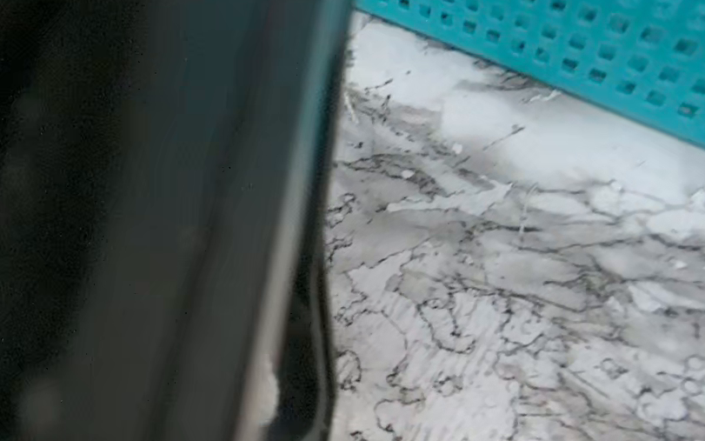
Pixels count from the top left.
what is distance of the spot at [596, 351] to the camera
Tell me briefly.
Answer:
The camera is 23.7cm from the spot at [596, 351].
How far off is the spot at [659, 114] from whoever took this picture? Tell me briefly.
Answer:
It's 27.8cm away.
Is the spot at [675, 412] in excess of 10cm from the lens?
Answer:
yep
